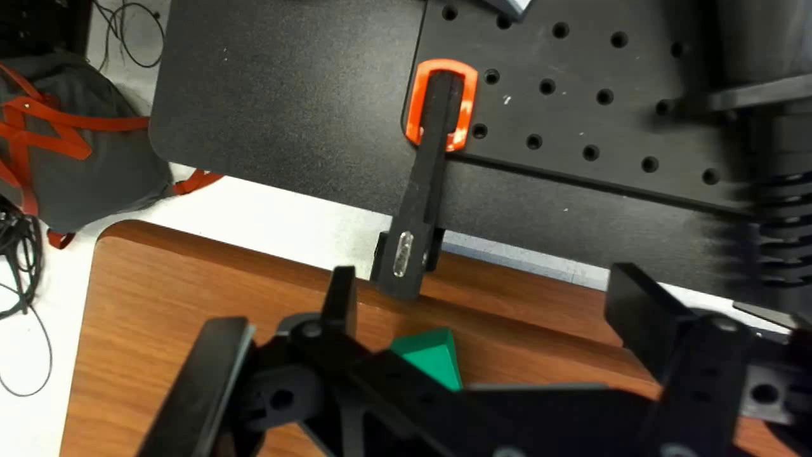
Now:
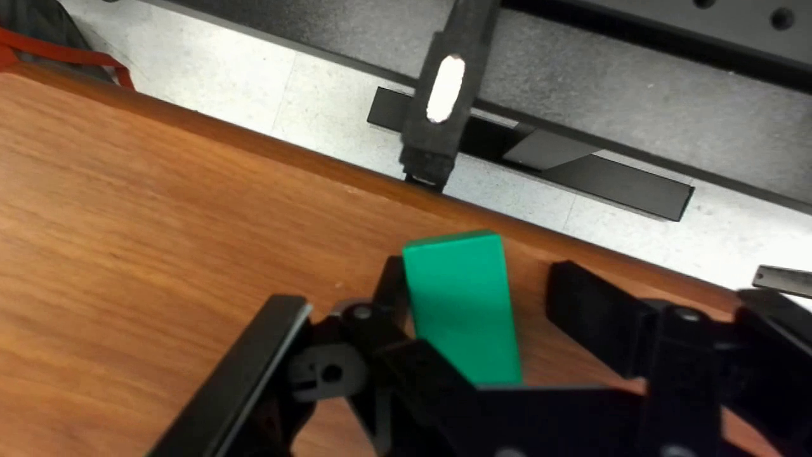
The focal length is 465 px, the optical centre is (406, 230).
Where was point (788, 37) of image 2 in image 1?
[656, 177]
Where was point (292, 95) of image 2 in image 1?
hidden
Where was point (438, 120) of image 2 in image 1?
[398, 276]
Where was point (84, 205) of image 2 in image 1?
[170, 325]
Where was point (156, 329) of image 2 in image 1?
hidden
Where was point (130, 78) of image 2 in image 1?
hidden
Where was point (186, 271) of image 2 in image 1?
hidden
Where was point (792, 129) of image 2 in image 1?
[675, 236]
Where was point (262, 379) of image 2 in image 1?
on the gripper
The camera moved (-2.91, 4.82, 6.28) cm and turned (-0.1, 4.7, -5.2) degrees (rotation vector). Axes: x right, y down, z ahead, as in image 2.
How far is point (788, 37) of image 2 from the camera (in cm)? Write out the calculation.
Match in image 1: (656, 177)
Lens distortion: small
Without the rotation = (656, 177) rotated by (0.1, -4.7, 5.2) degrees = (612, 199)
Shift in x = 612 − 788 = -176 px
Pixels from centre = 612 − 406 = 206 px
Depth = (focal length × move right − pixels from centre × move ahead) ÷ shift = (465 × (-2.91) − 206 × 6.28) ÷ (-176) = (-1353.15 − 1293.68) ÷ (-176) = -2646.83 ÷ (-176) = 15.0 cm
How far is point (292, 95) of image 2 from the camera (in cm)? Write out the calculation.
Match in image 1: hidden, so can't triangulate
Depth by eye ≈ 103.9 cm
